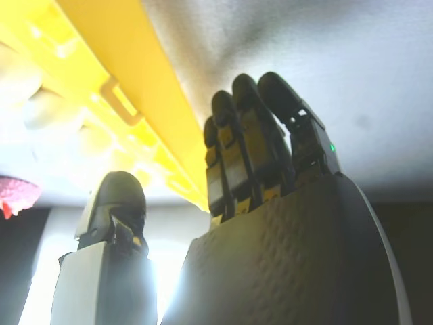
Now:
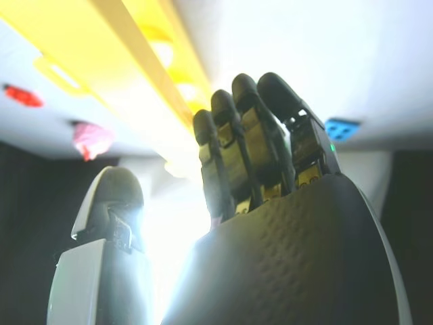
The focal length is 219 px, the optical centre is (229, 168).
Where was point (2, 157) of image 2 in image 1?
out of view
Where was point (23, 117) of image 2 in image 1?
out of view
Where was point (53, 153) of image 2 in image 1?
out of view
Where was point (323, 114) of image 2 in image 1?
hidden
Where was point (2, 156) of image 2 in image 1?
out of view
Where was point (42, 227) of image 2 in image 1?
out of view
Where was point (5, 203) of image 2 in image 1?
out of view
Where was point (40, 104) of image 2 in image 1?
out of view
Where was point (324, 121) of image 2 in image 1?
hidden
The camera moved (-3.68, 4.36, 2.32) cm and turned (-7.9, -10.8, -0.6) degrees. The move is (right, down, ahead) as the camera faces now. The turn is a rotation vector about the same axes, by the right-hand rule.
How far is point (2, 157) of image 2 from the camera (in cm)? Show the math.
Match in image 1: out of view, so can't triangulate
Depth ≈ 61.1 cm
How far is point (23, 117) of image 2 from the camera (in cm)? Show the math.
Match in image 1: out of view, so can't triangulate
Depth ≈ 43.0 cm
